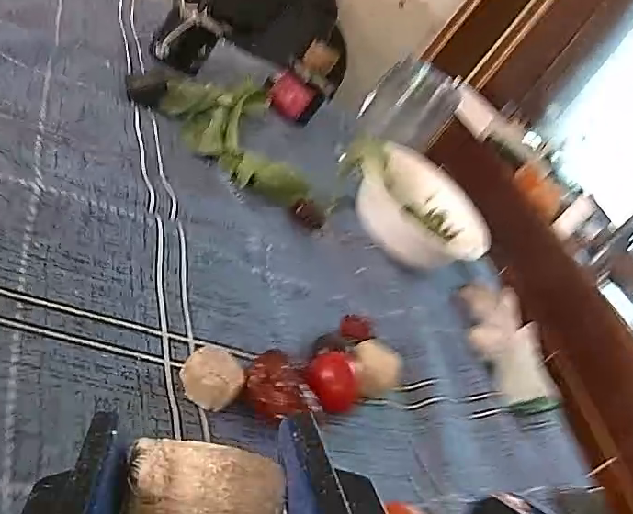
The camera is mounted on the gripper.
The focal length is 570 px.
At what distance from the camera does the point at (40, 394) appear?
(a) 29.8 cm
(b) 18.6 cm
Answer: b
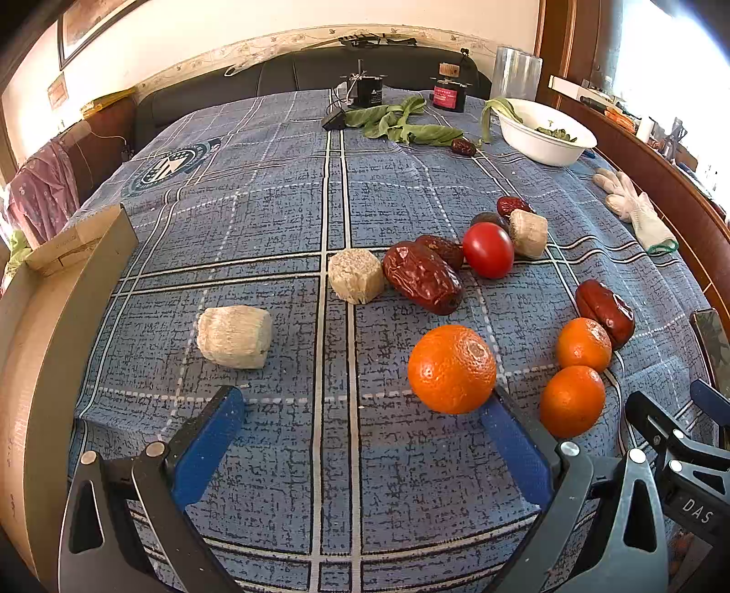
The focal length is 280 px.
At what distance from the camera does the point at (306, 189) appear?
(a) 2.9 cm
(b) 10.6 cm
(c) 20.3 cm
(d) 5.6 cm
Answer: c
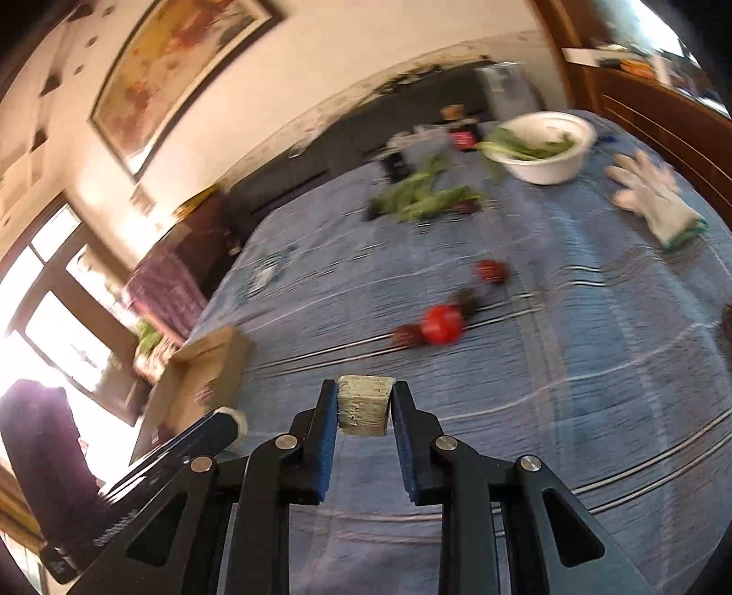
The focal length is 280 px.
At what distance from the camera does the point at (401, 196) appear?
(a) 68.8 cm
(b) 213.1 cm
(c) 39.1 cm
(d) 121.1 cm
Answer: c
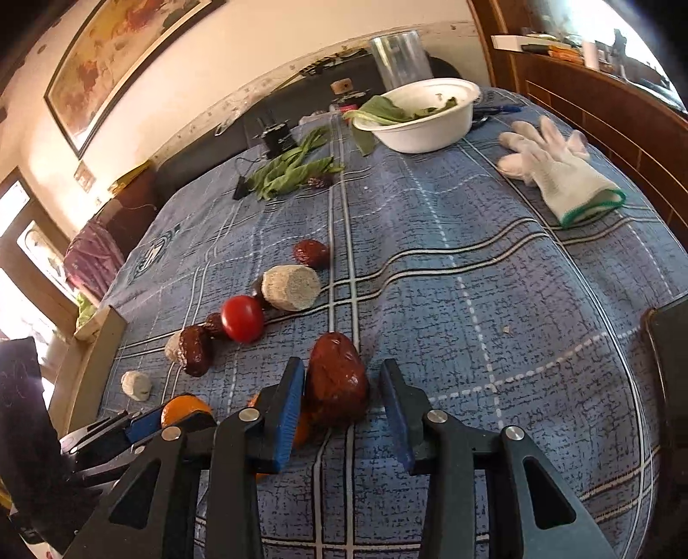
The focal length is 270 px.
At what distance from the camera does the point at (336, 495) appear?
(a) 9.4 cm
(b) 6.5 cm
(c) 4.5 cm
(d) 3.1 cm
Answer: a
